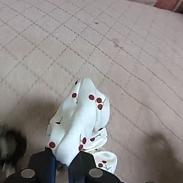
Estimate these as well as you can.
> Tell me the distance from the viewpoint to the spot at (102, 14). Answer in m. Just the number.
0.332
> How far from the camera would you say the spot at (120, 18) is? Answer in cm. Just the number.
34.7
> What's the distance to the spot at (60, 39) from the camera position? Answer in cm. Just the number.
26.0
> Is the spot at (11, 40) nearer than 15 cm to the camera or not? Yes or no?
No
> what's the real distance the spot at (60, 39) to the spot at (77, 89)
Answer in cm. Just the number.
16.6
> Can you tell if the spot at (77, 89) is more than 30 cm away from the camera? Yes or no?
No
